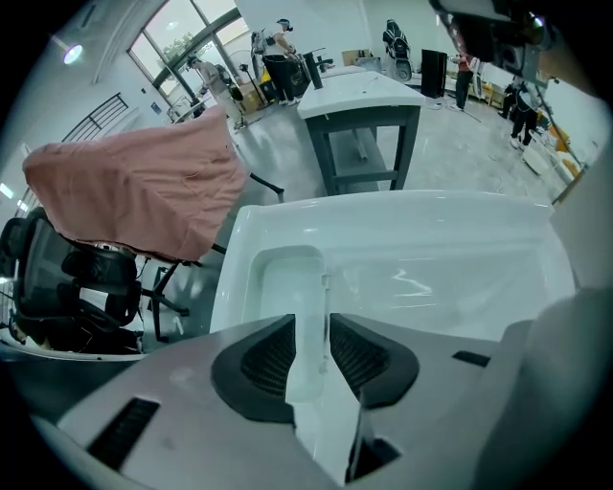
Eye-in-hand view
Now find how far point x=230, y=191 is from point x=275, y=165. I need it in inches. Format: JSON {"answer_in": 35.8}
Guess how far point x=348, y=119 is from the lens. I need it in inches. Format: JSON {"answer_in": 15.0}
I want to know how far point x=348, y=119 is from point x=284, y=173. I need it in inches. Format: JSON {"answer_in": 36.1}
